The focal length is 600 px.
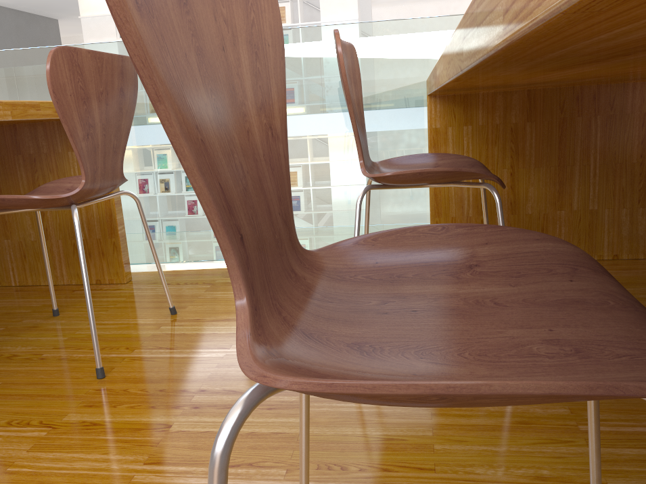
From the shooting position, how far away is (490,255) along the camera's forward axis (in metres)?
0.60

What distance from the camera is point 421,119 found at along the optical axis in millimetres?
1985

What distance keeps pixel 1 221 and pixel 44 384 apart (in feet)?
3.29

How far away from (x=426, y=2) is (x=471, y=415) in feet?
36.6

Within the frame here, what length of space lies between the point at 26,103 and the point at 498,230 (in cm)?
136

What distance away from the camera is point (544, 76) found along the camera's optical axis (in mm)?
809

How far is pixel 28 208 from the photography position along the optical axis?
1302 mm

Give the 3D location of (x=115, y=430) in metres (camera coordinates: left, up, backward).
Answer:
(0.37, -0.34, -1.07)

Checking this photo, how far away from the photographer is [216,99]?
1.37ft

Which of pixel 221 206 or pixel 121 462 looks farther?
pixel 121 462

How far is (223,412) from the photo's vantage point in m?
1.11

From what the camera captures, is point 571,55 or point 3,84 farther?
point 3,84

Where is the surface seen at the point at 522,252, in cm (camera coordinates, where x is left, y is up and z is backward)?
(-20, -1, -60)

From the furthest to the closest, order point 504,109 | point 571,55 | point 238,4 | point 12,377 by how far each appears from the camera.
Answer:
point 504,109
point 12,377
point 238,4
point 571,55

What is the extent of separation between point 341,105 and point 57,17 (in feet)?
32.3

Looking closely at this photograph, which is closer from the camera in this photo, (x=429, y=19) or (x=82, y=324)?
(x=82, y=324)

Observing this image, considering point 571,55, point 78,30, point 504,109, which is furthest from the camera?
point 78,30

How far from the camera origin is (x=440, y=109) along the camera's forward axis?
191 centimetres

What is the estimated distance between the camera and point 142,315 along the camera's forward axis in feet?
5.56

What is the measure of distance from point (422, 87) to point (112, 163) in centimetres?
103

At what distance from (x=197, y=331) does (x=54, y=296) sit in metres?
0.49

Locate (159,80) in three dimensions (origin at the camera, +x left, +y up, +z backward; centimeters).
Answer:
(8, 8, -31)

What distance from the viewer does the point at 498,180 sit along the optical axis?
1.24 metres
